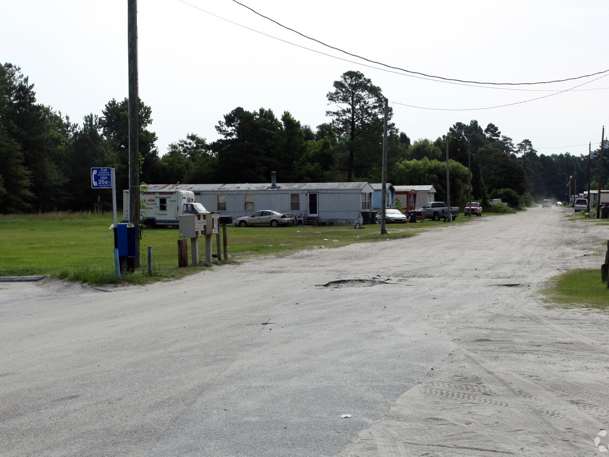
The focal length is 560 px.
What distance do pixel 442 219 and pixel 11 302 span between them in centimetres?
4941

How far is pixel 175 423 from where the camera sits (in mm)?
4780

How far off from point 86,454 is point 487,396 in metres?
3.62

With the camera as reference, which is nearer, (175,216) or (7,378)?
(7,378)

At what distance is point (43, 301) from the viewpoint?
1141 cm

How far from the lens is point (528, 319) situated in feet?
30.0

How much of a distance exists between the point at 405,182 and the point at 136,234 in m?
68.2

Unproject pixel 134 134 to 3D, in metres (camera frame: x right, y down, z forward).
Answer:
(-4.45, -2.47, 14.70)

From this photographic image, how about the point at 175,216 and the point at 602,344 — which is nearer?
the point at 602,344

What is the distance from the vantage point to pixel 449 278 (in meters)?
14.3

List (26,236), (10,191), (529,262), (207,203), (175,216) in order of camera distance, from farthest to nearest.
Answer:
(10,191) > (207,203) > (175,216) > (26,236) > (529,262)

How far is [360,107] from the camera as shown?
76.1 meters

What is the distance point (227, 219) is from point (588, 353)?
135 ft

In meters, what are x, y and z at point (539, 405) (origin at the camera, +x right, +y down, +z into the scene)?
(2.17, 1.63, 5.19)

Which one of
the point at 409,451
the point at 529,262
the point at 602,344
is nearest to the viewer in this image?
the point at 409,451

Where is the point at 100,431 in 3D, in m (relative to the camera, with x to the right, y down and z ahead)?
(-1.67, 1.67, 4.61)

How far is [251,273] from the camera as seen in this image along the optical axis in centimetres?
1569

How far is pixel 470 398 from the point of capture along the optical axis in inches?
212

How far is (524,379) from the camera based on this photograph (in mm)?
5964

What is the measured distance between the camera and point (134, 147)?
14.8 metres

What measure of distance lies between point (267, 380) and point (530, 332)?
14.1 ft

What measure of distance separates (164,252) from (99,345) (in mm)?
15117
